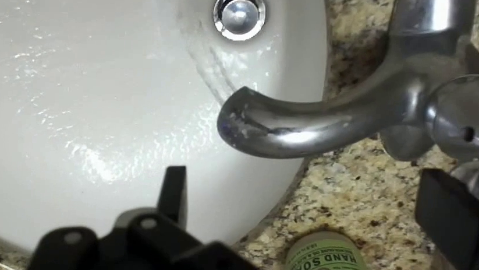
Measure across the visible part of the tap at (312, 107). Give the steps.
Physical size ≈ 15.9 cm
Edge pixels: (224, 141), (473, 46)
Size in pixels = √((473 - 224)² + (141 - 46)²) = 267 px
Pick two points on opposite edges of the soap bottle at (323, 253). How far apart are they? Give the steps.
Physical size ≈ 6.3 cm
Edge pixels: (286, 253), (361, 253)
Size in pixels = 361 - 286 = 75 px
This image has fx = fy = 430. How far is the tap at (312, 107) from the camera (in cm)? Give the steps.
Depth = focal length × physical size / size in pixels = 430 × 15.9 / 267 = 25.6 cm
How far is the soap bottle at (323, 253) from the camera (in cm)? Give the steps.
Depth = focal length × physical size / size in pixels = 430 × 6.3 / 75 = 36.1 cm
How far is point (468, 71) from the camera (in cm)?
23.9
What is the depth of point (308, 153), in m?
0.237
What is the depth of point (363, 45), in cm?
28.8
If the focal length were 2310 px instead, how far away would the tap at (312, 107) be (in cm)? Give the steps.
Depth = focal length × physical size / size in pixels = 2310 × 15.9 / 267 = 137.6 cm
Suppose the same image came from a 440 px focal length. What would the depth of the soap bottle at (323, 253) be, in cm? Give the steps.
Depth = focal length × physical size / size in pixels = 440 × 6.3 / 75 = 37.0 cm
